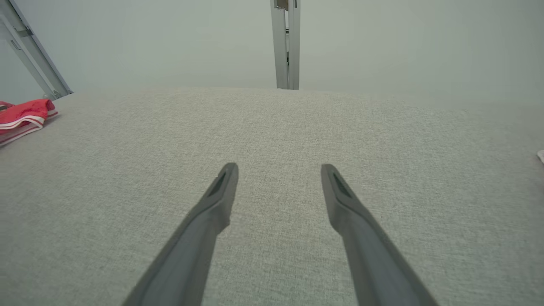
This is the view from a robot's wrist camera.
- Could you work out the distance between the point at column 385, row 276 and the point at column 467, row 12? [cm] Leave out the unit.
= 69
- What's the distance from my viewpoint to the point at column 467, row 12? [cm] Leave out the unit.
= 46
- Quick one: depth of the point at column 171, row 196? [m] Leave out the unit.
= 0.20
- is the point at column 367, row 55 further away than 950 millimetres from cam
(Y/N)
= N
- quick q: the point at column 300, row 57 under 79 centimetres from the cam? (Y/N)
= Y
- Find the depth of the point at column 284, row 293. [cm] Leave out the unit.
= 14
